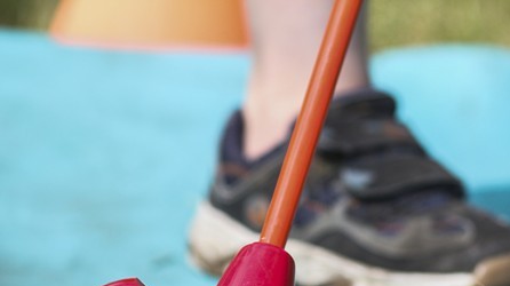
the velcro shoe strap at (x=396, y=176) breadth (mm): 25
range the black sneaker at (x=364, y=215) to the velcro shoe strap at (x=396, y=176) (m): 0.029
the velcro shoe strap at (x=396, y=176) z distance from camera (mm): 1002
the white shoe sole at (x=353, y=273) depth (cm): 99.7
